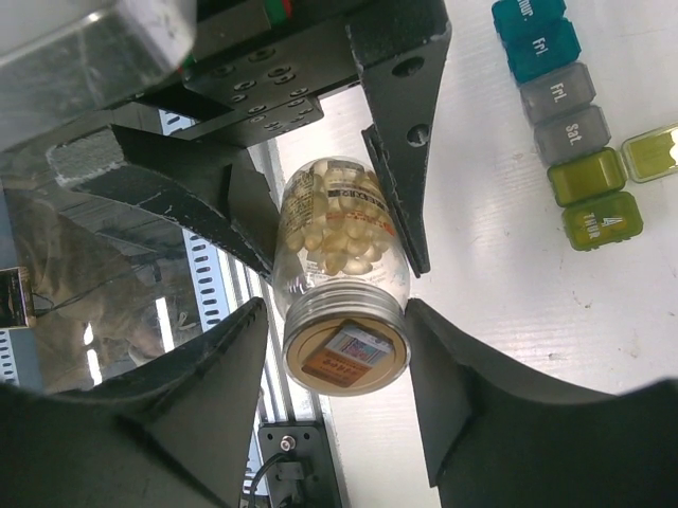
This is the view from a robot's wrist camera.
Operator: How much left-right adjustment before the fingers are lined up with the containers at (573, 116) (cm)? Digits only. Use signs: + is right.
Robot: 14.8
Operator: So if I just push forward from here, do I pass within 4.8 centimeters of the pills at (339, 227)?
Robot: Yes.
Operator: How far is the containers at (573, 116) beyond where the jaws currently end, along the gripper axis (cm)? Digits only.
Robot: 15.1
